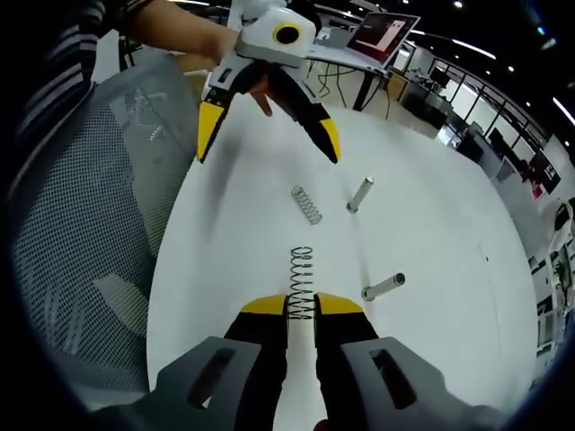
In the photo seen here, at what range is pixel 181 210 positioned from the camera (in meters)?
0.20

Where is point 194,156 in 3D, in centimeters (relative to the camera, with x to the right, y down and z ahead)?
(-16.8, -9.5, 27.8)

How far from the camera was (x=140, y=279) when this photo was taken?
0.520ft

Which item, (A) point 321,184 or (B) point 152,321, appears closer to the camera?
(B) point 152,321

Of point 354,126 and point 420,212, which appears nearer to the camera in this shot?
point 420,212

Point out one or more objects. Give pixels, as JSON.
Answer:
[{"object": "mesh chair", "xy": [80, 206]}]

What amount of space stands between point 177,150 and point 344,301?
298 millimetres

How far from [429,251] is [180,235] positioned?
1.104ft

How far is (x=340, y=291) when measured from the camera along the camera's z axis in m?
0.18

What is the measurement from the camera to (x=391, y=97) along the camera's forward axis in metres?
3.73

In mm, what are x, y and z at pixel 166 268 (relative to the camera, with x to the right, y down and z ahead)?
(-133, 56, 159)

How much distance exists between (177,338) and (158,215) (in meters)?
0.16

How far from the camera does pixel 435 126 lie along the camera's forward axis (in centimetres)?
347.6

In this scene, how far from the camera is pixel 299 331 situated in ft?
0.49

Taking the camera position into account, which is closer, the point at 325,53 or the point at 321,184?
the point at 321,184

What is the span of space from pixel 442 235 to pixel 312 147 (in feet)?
0.93

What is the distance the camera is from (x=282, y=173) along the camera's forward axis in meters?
0.27

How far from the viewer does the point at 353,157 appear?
33.2 centimetres
